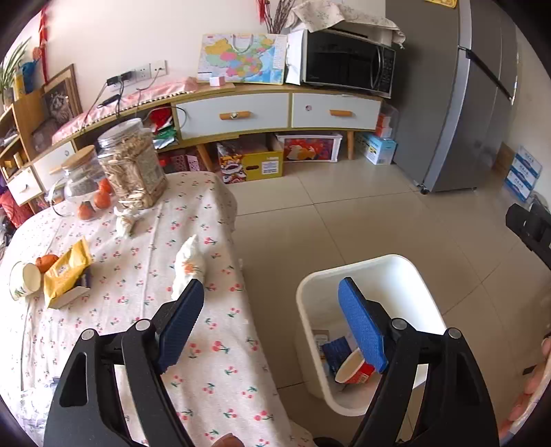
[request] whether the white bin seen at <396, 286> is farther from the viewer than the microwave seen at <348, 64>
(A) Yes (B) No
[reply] (B)
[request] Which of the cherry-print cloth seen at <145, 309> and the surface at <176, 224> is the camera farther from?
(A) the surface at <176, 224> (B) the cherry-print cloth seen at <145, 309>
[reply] (A)
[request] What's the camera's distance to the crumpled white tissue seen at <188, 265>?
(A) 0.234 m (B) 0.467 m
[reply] (A)
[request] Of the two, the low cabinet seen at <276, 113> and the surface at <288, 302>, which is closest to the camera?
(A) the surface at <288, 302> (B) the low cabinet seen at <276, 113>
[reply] (A)
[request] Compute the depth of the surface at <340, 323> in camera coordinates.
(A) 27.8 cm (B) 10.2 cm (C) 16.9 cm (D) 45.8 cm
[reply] (D)
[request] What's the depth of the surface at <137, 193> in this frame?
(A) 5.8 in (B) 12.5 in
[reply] (B)
